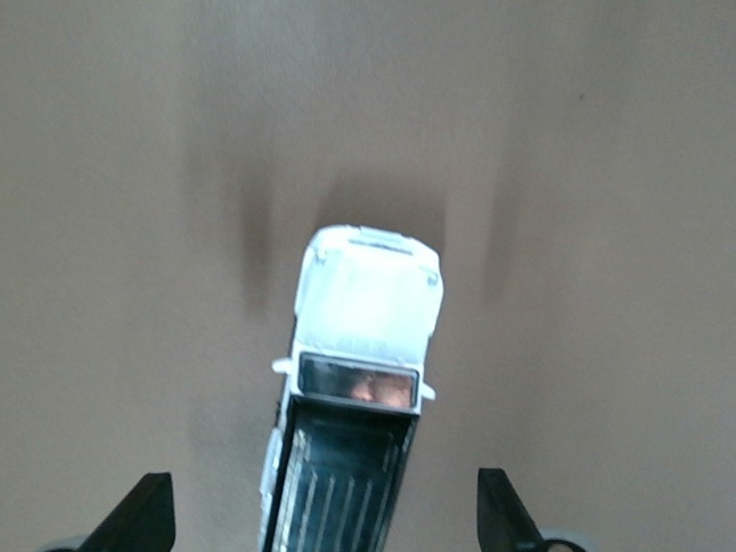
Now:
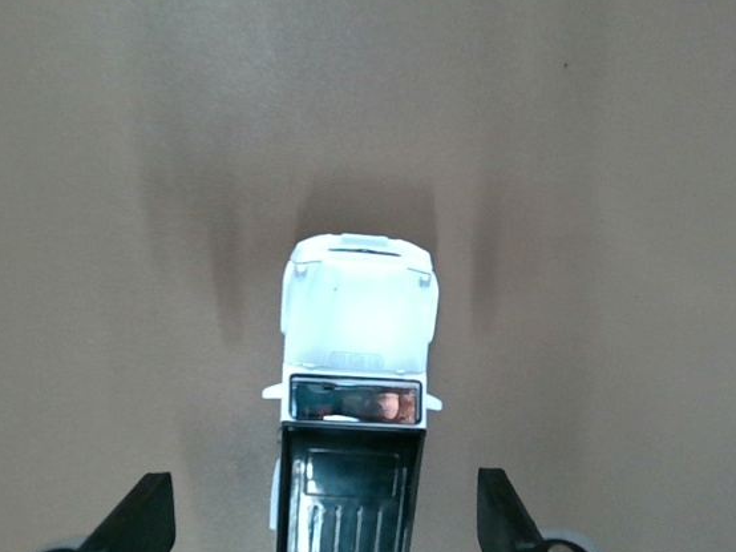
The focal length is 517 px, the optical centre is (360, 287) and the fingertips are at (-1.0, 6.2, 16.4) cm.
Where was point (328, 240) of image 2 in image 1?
[347, 231]
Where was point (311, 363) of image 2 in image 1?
[320, 344]
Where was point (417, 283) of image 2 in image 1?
[425, 281]
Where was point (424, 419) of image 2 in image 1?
[418, 405]
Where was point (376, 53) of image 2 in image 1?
[411, 64]
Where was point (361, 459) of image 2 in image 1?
[358, 435]
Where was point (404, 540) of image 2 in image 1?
[387, 513]
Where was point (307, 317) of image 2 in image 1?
[321, 301]
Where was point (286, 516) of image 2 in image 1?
[282, 480]
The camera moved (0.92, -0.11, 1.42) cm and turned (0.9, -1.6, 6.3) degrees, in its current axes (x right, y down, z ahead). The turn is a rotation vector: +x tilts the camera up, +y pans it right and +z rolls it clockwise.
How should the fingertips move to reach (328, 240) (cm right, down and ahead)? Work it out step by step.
Same point in image 1: (347, 231)
Lens distortion: small
With the camera's turn undone = (347, 231) rotated by (-0.9, 1.6, -6.3) degrees = (356, 240)
Parallax in x = 356 - 328 = 28 px
Pixels from centre = 356 - 360 = -4 px
Depth = (focal length × move right - pixels from centre × move ahead) / parallax = (517 × 0.92 - (-4) × 1.42) / 28 = (475.64 - (-5.68)) / 28 = 481.32 / 28 = 17.2 cm
Right of the camera = (x - centre x) × depth / focal length = (328 - 360) × 17.2 / 517 = -1.1 cm
Down from the camera = (y - centre y) × depth / focal length = (240 - 287) × 17.2 / 517 = -1.6 cm
From the fingertips = (right, down, depth) - fingertips = (-1.1, -1.6, 17.2) - (-1.0, 6.2, 16.4) = (-0.1, -7.8, 0.8) cm
Between the fingers? no
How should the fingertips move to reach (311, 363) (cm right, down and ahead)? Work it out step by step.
Same point in image 1: (320, 344)
Lens distortion: small
With the camera's turn undone = (320, 344) rotated by (-0.9, 1.6, -6.3) degrees = (341, 355)
Parallax in x = 341 - 311 = 30 px
Pixels from centre = 341 - 360 = -19 px
Depth = (focal length × move right - pixels from centre × move ahead) / parallax = (517 × 0.92 - (-19) × 1.42) / 30 = (475.64 - (-26.98)) / 30 = 502.62 / 30 = 16.8 cm
Right of the camera = (x - centre x) × depth / focal length = (311 - 360) × 16.8 / 517 = -1.6 cm
Down from the camera = (y - centre y) × depth / focal length = (363 - 287) × 16.8 / 517 = 2.5 cm
From the fingertips = (right, down, depth) - fingertips = (-1.6, 2.5, 16.8) - (-1.0, 6.2, 16.4) = (-0.6, -3.7, 0.4) cm
Between the fingers? no
